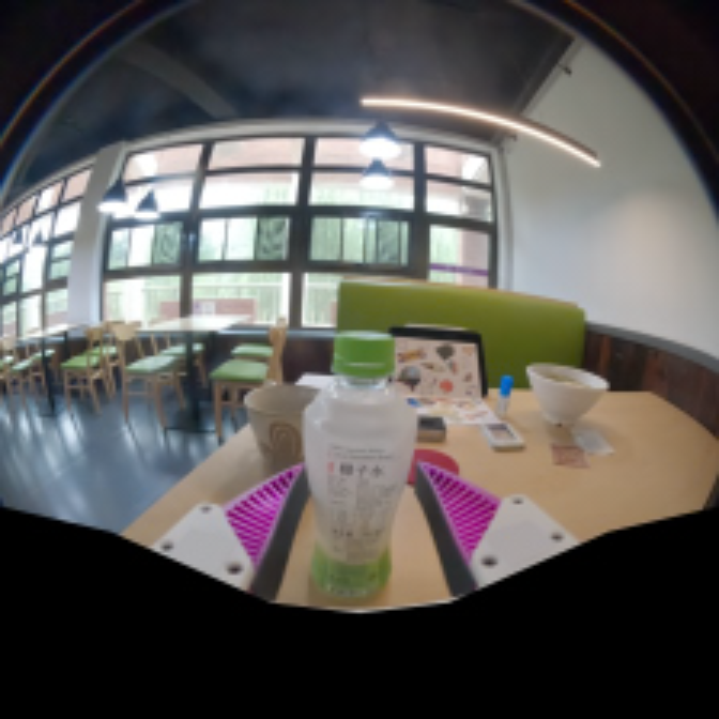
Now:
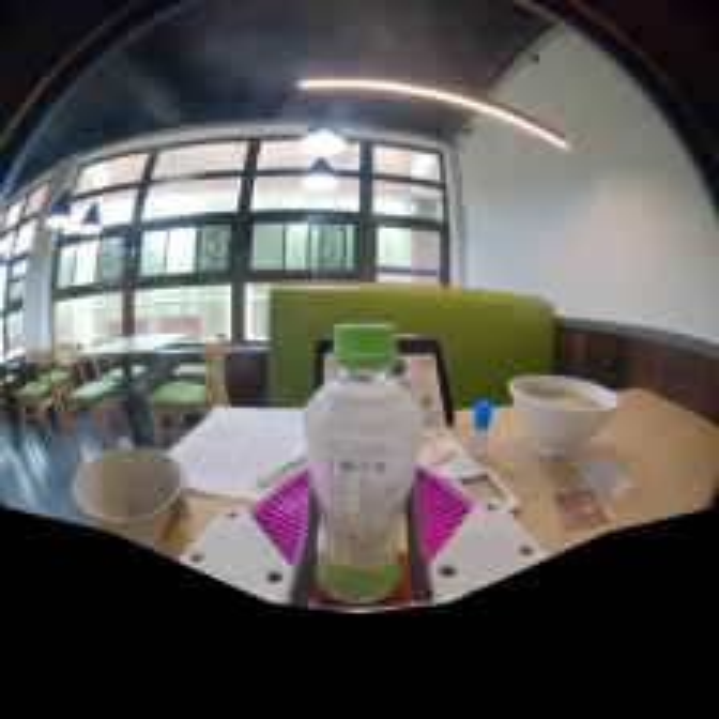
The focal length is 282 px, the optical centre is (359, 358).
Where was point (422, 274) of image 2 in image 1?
[471, 272]
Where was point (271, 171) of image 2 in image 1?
[328, 167]
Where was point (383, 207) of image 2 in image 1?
[436, 206]
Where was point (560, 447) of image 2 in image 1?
[561, 416]
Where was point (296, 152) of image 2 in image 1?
[353, 151]
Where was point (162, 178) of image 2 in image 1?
[218, 169]
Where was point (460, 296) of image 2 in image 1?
[501, 298]
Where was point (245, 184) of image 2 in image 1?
[303, 179]
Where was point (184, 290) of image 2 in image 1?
[243, 276]
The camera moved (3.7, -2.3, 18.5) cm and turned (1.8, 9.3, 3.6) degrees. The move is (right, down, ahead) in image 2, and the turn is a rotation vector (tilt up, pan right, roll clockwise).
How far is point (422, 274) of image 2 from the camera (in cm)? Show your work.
Same point in image 1: (471, 272)
Lens distortion: too large to triangulate
Depth ≈ 301.4 cm
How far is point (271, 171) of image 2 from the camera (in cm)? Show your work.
Same point in image 1: (328, 167)
Lens distortion: too large to triangulate
Depth ≈ 250.0 cm
